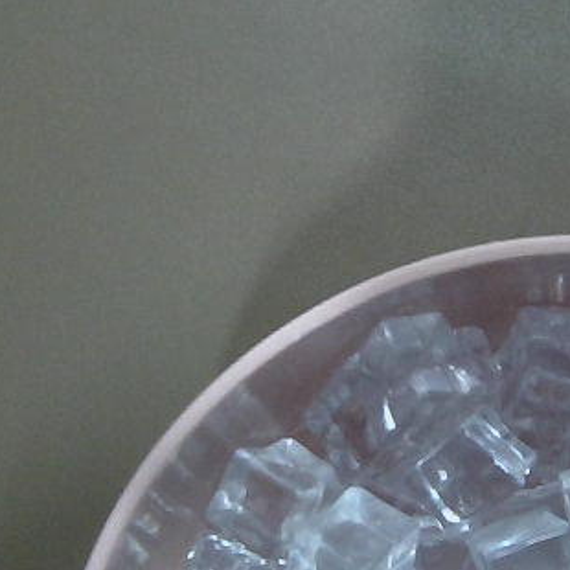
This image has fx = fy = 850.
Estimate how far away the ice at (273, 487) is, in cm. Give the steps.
Physical span ≈ 2.6 cm
Opposite edges: (237, 540), (303, 447)
Apparent span = √((303 − 237)² + (540 − 447)²) = 114 px
Distance from the camera = focal length × physical span ÷ apparent span = 850 × 2.6 ÷ 114 = 19.4 cm
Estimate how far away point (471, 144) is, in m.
0.253
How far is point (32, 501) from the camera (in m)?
0.256
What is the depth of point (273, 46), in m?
0.251
